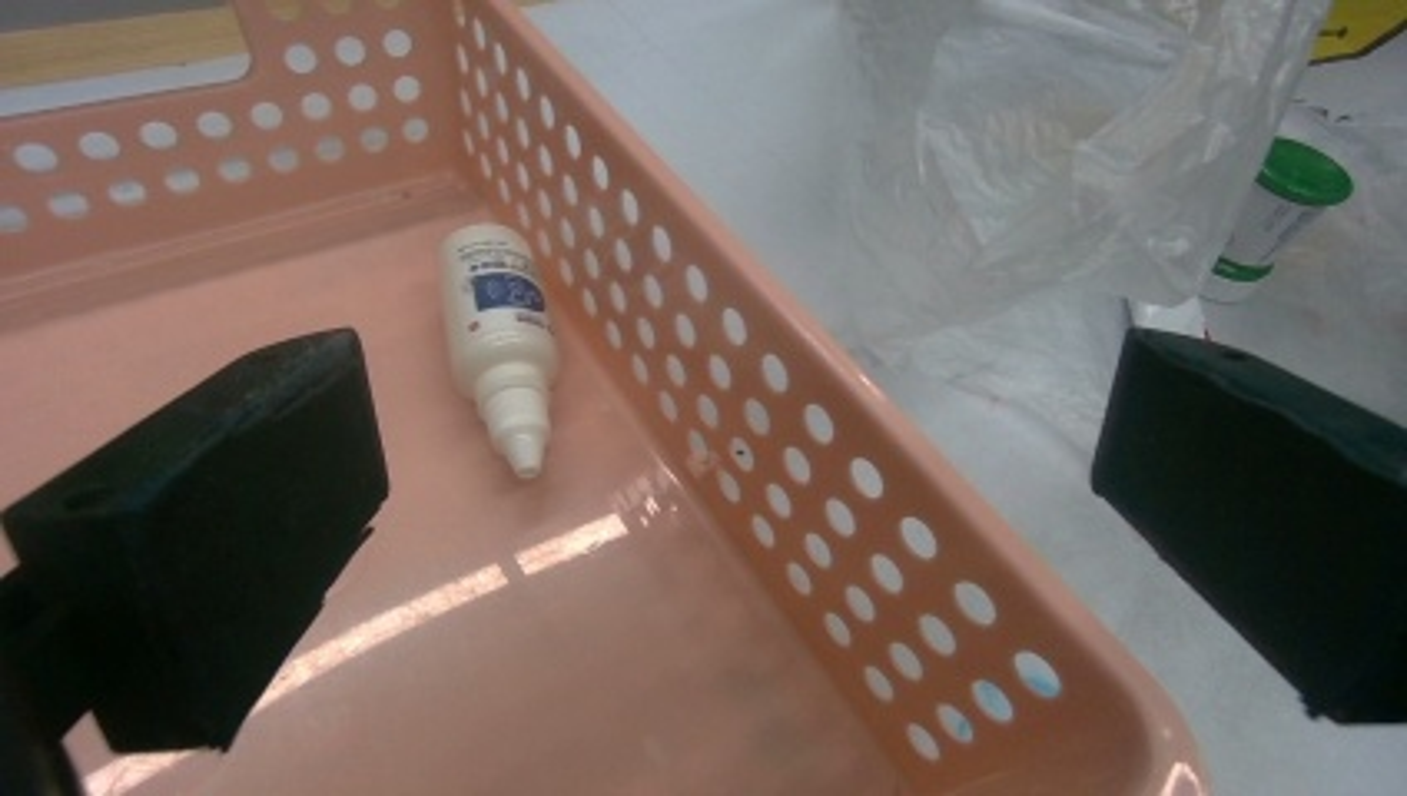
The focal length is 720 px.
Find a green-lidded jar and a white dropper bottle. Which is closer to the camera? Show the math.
Green-lidded jar: at (1302, 180), depth ≈ 26.8 cm
White dropper bottle: at (496, 306), depth ≈ 20.2 cm
Depths: 20.2 < 26.8
Closer to the camera: white dropper bottle
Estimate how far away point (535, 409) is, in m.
0.20
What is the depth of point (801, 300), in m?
0.27
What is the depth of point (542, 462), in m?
0.19
